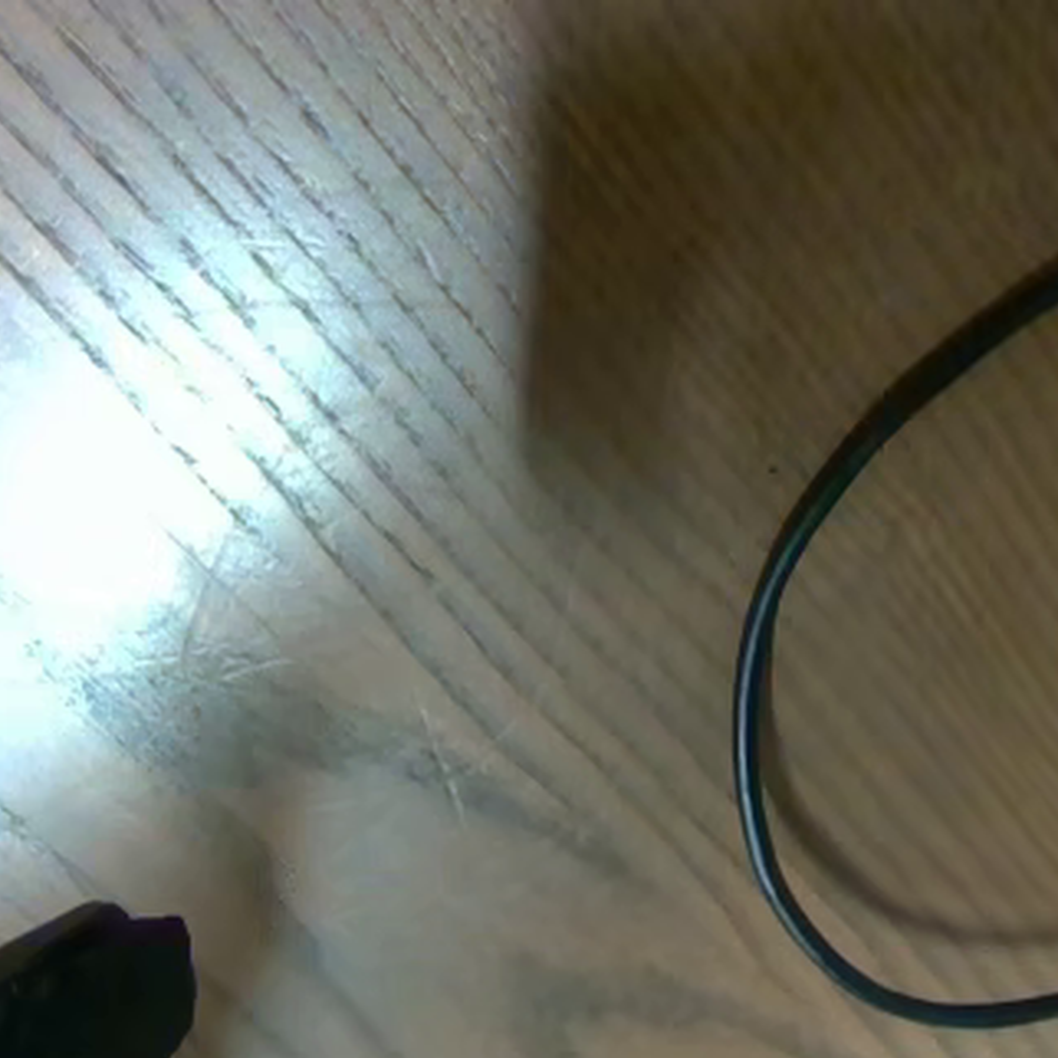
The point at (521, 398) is 0 mm above the tabletop.
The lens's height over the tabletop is 160 mm.
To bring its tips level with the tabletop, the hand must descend 90 mm.
